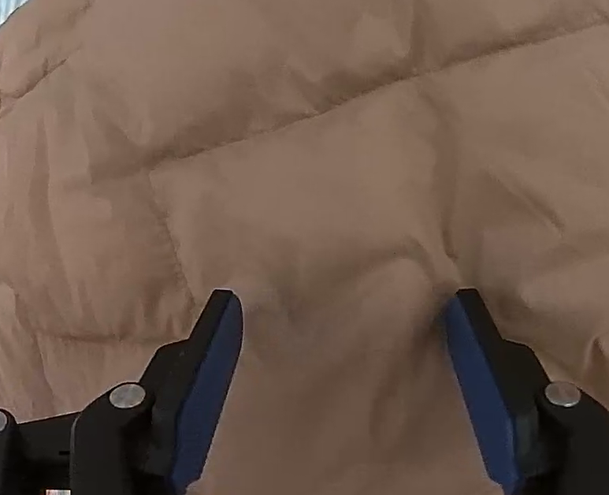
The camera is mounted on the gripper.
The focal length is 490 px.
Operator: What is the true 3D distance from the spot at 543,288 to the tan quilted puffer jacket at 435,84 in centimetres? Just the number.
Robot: 6.0
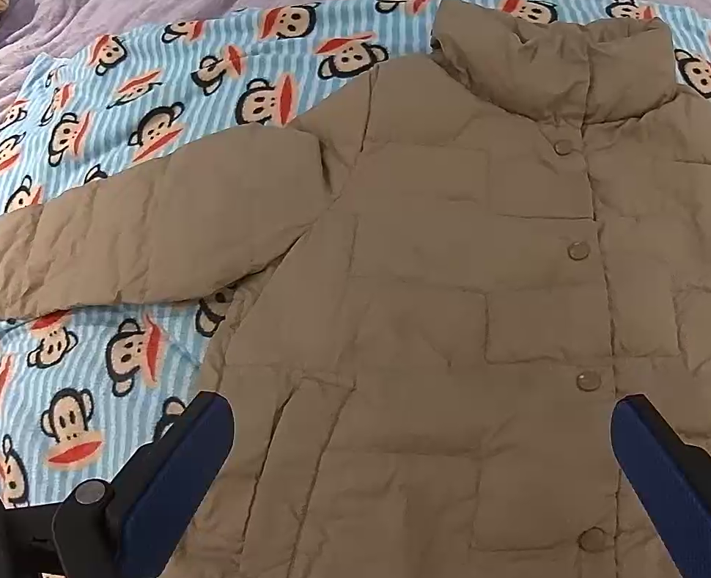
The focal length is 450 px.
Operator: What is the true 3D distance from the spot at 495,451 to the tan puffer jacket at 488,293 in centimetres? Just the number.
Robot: 11.0
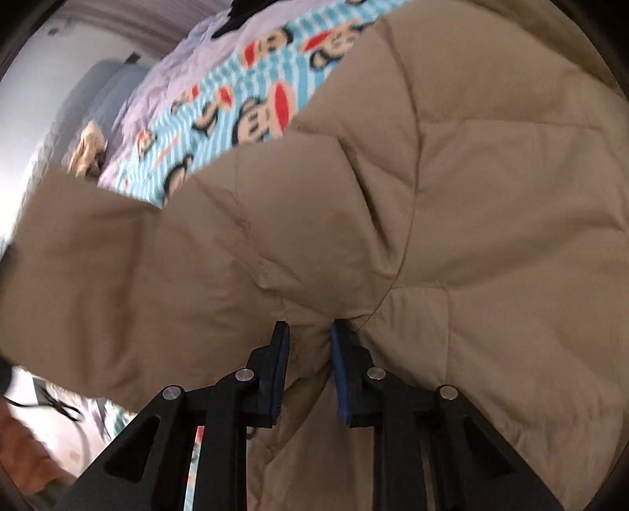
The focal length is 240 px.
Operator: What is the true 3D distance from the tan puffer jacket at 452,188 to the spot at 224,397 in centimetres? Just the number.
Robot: 10.5
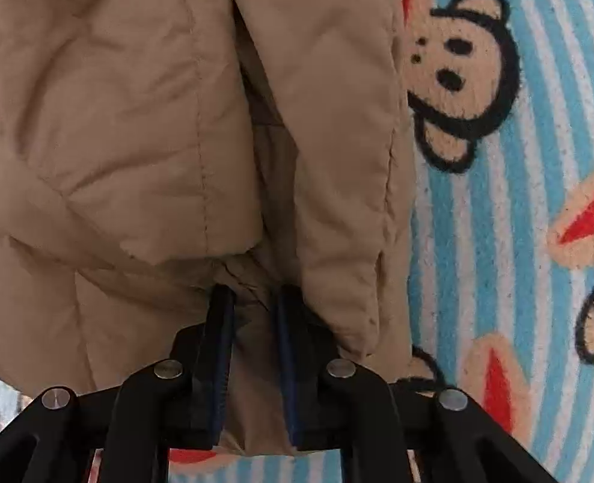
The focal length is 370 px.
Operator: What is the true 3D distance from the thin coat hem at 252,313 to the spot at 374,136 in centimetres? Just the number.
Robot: 6.6
